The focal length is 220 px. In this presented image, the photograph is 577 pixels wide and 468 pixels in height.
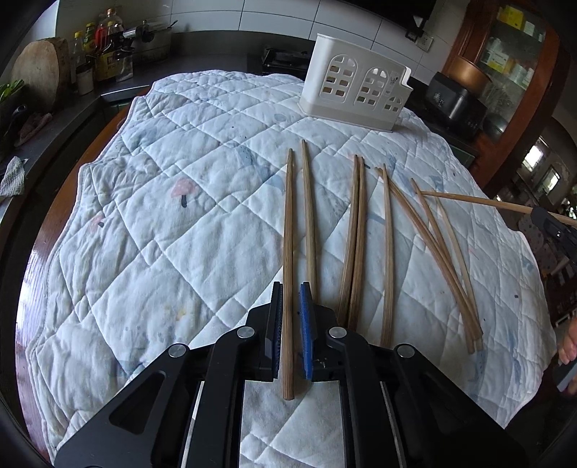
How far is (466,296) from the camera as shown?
16.9cm

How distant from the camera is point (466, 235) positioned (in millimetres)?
244

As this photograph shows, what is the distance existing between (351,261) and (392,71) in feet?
1.06

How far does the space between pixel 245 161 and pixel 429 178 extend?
0.937 ft

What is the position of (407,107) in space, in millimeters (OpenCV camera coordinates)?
(467, -506, 702)

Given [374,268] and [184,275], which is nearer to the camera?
[184,275]

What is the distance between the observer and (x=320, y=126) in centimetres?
30.8

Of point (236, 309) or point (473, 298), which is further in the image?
point (473, 298)

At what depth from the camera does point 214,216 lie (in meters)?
0.17

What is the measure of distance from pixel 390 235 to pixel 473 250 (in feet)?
0.53

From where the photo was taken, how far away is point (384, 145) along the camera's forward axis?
33.0cm

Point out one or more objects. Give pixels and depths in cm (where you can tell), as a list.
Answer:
- worktop (34, 259)
- white quilted blanket (162, 216): 16.2 cm

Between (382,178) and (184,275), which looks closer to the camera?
(184,275)

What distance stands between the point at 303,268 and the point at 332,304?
3.4 cm

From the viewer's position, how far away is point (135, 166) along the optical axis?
18.8 centimetres

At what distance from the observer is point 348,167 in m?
0.26

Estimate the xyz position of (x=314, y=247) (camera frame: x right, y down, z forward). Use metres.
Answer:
(0.018, 0.011, 0.173)

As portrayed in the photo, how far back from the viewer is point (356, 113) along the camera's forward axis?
13.09 inches
